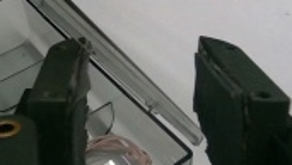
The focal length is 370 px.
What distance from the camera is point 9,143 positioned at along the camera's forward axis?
2.50 inches

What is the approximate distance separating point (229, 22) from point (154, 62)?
0.236ft

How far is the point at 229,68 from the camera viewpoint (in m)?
0.088

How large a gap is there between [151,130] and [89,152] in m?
0.051

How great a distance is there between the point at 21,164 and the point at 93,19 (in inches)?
10.20

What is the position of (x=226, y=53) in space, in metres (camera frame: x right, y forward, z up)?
(0.020, 0.095, 0.007)

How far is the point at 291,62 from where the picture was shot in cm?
25.7

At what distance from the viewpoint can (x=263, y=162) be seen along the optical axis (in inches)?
3.16

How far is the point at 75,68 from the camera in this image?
0.085m

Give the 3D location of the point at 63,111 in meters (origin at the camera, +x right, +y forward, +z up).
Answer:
(-0.016, 0.073, -0.006)

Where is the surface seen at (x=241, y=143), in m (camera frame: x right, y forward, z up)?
(0.019, 0.079, -0.012)

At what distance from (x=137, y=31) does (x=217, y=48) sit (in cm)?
19.8

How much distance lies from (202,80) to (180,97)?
0.142m

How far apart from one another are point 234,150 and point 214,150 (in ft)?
0.040

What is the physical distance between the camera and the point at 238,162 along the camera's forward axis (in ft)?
0.266

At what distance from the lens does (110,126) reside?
22.2 cm

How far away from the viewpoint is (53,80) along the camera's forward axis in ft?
0.258

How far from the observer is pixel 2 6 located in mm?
255
